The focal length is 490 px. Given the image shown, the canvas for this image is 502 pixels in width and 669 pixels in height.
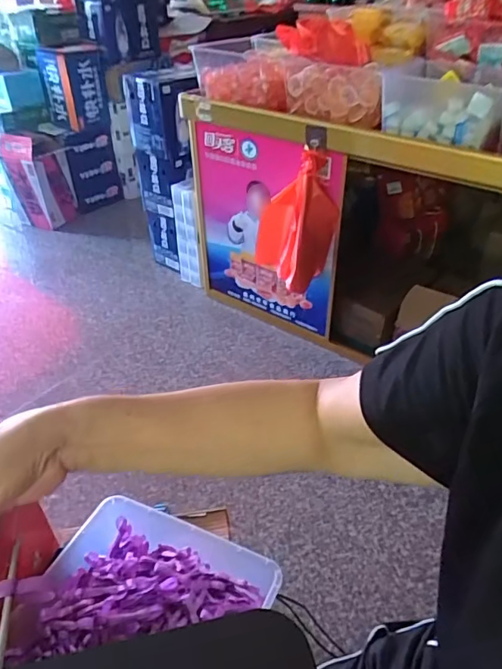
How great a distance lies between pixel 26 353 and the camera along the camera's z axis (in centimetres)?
182.1

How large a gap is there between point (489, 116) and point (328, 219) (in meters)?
0.51

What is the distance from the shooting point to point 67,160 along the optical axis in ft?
8.71

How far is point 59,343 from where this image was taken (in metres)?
1.85

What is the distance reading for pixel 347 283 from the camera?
213.0 cm

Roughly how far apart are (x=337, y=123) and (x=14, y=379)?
132.8 cm

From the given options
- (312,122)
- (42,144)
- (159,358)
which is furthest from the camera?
(42,144)

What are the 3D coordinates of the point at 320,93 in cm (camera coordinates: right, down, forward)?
(19.6, -67.6, 138.8)

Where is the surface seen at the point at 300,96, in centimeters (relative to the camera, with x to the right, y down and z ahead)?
(14.0, -67.5, 140.5)

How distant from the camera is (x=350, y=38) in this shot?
1503 mm

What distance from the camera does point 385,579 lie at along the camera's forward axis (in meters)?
1.08

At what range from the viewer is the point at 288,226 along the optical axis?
1.51 meters

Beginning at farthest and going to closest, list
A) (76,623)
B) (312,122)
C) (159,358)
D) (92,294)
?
(92,294), (159,358), (312,122), (76,623)

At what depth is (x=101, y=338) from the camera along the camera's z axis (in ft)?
6.17

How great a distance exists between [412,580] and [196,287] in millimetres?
1442

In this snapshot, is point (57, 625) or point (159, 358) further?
point (159, 358)

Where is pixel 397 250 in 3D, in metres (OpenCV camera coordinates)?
(0.647, -0.371, 2.147)

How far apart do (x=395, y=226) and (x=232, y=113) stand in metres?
0.89

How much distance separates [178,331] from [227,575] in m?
1.26

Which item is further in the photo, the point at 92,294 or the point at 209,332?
the point at 92,294

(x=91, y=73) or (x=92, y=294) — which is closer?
(x=92, y=294)

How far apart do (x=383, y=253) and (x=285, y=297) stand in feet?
1.97

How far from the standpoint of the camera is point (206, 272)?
200.6 centimetres
